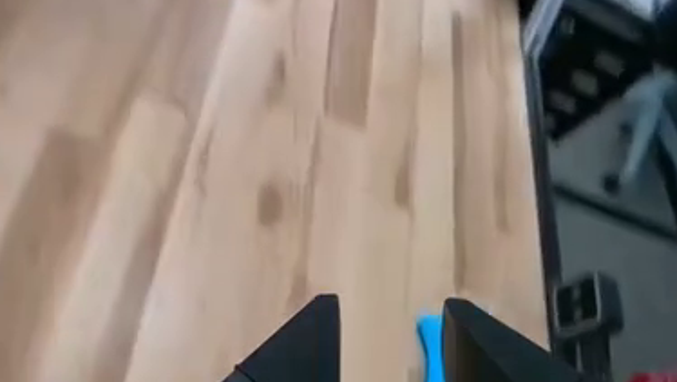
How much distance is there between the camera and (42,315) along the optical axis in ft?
1.053

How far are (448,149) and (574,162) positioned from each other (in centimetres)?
164.7

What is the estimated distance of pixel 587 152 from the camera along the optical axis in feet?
6.815

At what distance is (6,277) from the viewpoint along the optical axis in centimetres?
32.3

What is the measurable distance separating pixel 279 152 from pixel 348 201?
6.4 centimetres

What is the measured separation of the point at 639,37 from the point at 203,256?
650 millimetres

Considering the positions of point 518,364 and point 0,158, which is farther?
point 0,158

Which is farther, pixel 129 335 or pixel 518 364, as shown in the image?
pixel 129 335

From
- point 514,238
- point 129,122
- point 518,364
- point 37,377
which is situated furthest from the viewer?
point 514,238

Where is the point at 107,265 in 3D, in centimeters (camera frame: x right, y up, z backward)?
(-13.8, -4.5, -35.0)

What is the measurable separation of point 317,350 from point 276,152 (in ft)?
1.221

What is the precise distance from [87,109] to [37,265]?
115 mm

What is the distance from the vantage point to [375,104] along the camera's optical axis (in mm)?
520

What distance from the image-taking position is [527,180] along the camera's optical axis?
1.841 ft

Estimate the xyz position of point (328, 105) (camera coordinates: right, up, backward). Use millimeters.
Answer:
(-8, 70, -494)

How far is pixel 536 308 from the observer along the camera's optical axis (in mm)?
485

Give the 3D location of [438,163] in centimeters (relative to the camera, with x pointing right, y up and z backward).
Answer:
(8.9, 2.3, -51.8)

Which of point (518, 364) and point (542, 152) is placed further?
point (542, 152)

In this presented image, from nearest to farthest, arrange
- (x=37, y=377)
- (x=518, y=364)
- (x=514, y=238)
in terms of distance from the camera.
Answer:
(x=518, y=364) → (x=37, y=377) → (x=514, y=238)

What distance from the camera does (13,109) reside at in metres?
0.373

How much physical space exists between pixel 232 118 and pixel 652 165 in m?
2.191

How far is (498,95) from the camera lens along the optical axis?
605 mm

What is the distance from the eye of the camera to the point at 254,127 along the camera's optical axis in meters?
0.450
